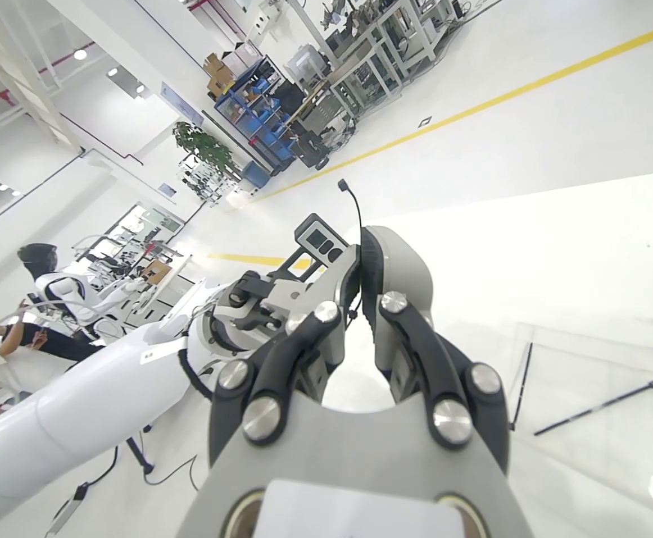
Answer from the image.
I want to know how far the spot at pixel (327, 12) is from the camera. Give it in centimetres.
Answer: About 278.9 centimetres from the camera.
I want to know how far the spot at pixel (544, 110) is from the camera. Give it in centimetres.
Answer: About 122.0 centimetres from the camera.
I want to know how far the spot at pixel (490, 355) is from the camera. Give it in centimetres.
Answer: About 26.4 centimetres from the camera.
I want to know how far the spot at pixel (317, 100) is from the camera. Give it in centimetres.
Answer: About 366.5 centimetres from the camera.
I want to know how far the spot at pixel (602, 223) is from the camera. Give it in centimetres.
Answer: About 24.1 centimetres from the camera.
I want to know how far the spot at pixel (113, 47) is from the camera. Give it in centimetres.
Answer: About 381.4 centimetres from the camera.
